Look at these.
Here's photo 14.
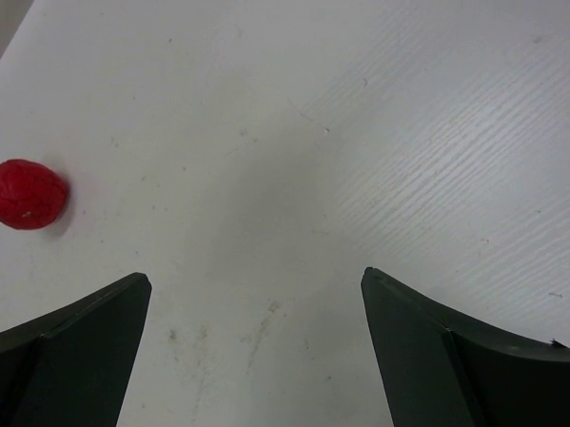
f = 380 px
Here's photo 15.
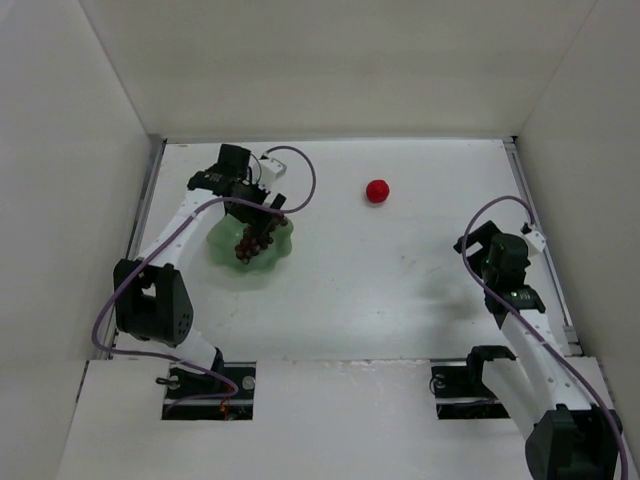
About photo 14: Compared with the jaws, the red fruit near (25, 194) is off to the left.
